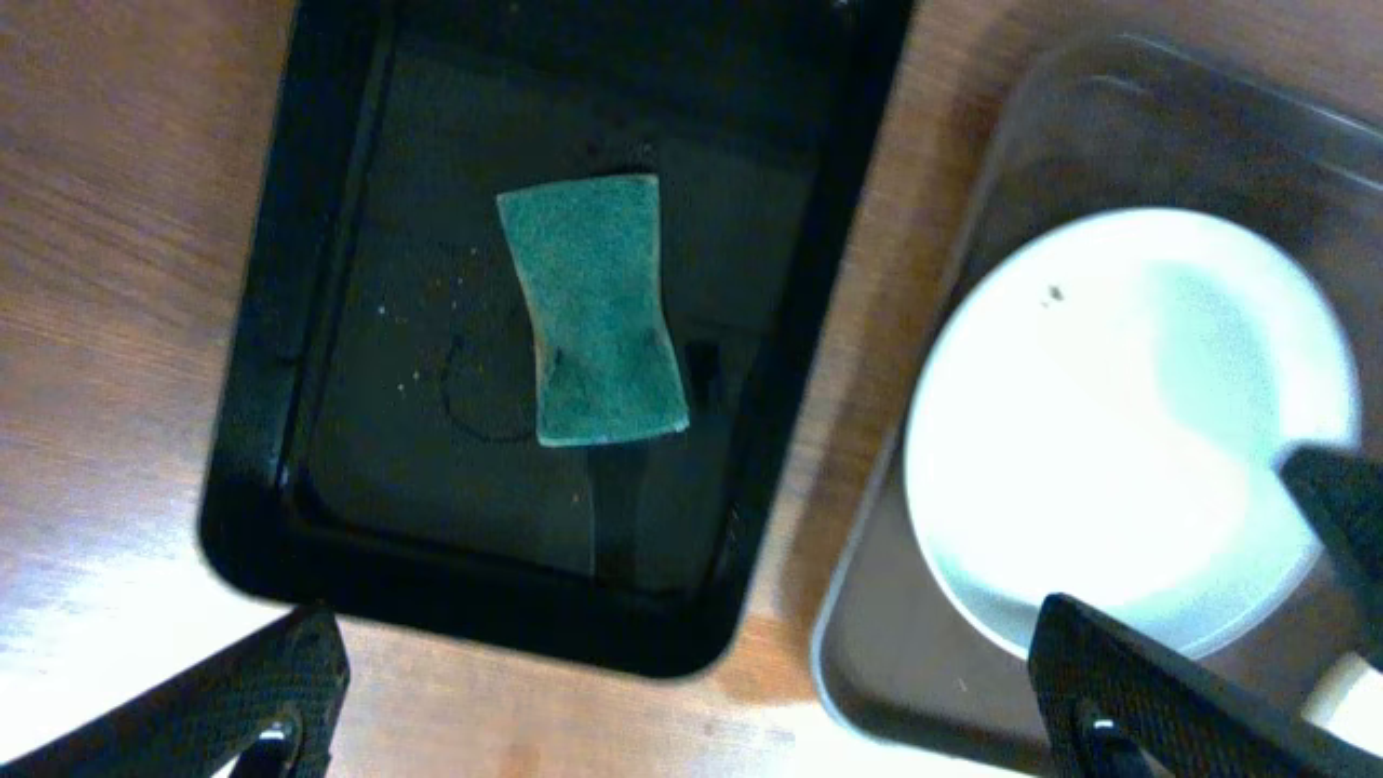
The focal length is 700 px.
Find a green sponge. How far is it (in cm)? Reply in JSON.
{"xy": [578, 223], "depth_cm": 23.7}
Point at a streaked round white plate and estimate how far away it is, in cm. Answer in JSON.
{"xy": [1139, 364], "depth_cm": 29.1}
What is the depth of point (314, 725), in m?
0.09
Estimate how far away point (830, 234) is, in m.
0.26
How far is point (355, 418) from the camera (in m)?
0.27
